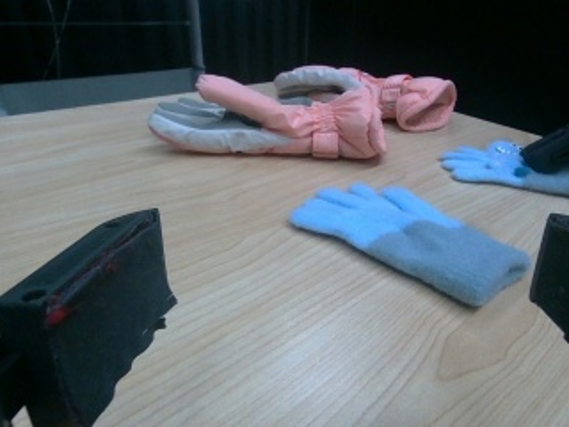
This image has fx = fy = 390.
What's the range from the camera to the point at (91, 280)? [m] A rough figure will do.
roughly 0.07 m

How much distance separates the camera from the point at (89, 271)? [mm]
roughly 68 mm

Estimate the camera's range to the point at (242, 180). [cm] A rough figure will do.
roughly 30 cm

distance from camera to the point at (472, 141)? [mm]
roughly 396 mm

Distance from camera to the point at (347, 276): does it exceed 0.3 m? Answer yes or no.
no

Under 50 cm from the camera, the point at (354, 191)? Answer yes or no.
yes

